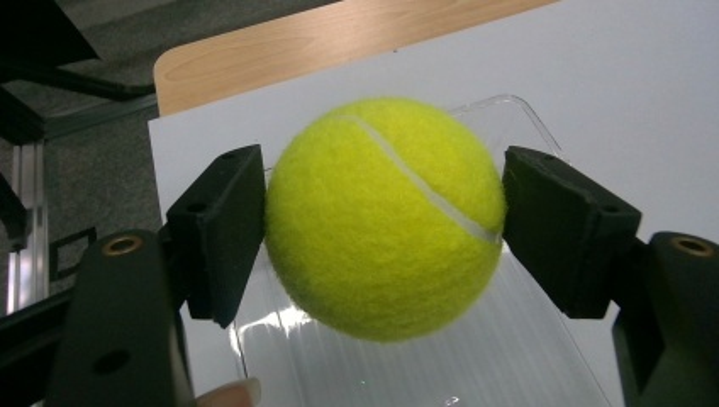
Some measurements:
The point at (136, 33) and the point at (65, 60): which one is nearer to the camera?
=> The point at (65, 60)
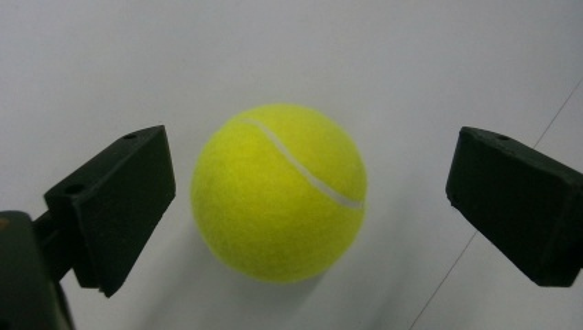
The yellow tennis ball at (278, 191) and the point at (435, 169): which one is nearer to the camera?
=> The yellow tennis ball at (278, 191)
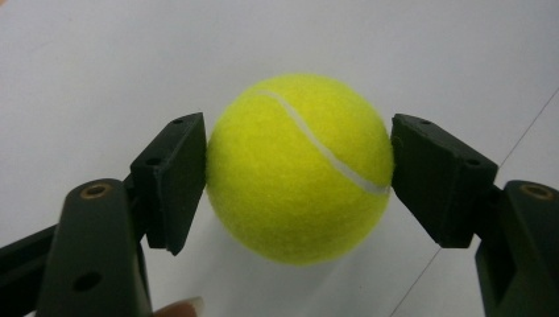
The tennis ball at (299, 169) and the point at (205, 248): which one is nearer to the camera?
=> The tennis ball at (299, 169)
